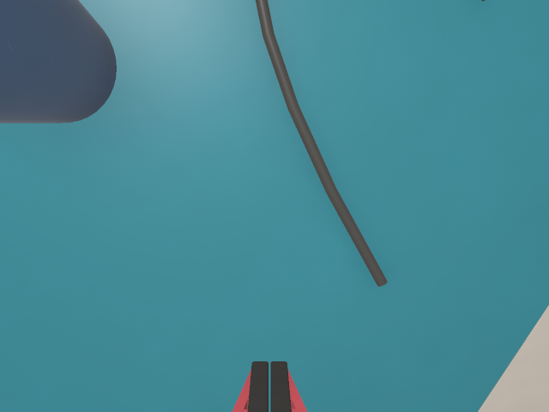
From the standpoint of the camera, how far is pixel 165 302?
202 mm

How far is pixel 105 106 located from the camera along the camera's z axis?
0.621 ft

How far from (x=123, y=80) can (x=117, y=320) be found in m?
0.132

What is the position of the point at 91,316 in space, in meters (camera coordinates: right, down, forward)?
(-0.103, 0.062, 0.202)

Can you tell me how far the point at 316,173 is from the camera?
195mm

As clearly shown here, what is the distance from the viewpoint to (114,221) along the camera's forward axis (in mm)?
196

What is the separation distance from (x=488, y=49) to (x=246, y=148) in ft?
0.451

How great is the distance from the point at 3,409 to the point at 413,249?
0.828 feet

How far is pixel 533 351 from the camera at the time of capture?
105.9cm

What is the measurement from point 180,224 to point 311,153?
8.1 centimetres

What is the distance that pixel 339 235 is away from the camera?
0.199 metres

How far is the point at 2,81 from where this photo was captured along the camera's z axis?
0.108 m

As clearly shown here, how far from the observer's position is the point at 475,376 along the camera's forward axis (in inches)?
8.28

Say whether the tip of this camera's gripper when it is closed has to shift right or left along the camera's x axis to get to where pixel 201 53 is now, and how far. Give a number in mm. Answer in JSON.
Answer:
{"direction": "left", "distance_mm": 36}

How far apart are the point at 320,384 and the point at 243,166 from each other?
0.134m

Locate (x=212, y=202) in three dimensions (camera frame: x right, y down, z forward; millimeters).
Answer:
(-34, -2, 196)

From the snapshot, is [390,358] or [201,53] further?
[390,358]

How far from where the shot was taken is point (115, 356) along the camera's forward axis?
205 mm

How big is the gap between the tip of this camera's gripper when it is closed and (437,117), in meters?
0.153

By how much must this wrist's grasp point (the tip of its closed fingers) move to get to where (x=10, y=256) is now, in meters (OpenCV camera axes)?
(-0.143, -0.040, 0.050)

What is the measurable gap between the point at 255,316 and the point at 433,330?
0.338 feet

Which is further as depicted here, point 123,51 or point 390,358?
point 390,358

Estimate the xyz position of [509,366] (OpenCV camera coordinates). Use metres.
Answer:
(0.697, 0.474, 1.063)

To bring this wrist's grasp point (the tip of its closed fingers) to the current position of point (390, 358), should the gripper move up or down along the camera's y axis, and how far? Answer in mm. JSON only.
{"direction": "down", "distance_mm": 21}
